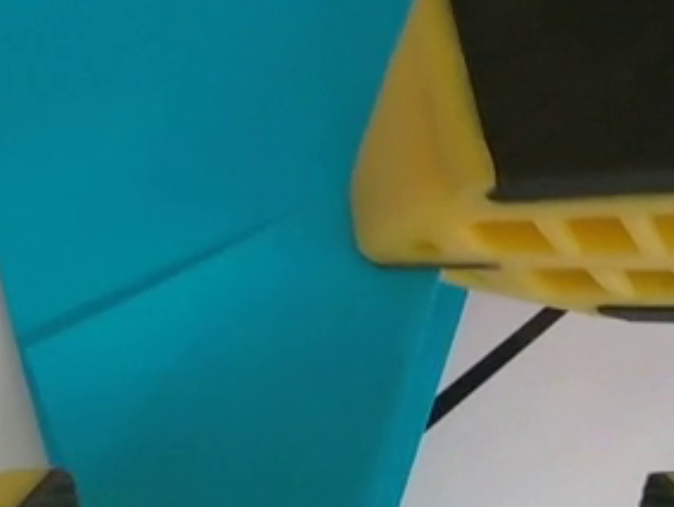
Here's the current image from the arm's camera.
A string stretched from the spot at x=594, y=410 to the spot at x=656, y=103 would measure 118 mm.
The z-distance from the camera to the spot at x=594, y=410 is 203 mm.
The direct distance between the spot at x=165, y=424 and the spot at x=406, y=289 works out to 47 mm.
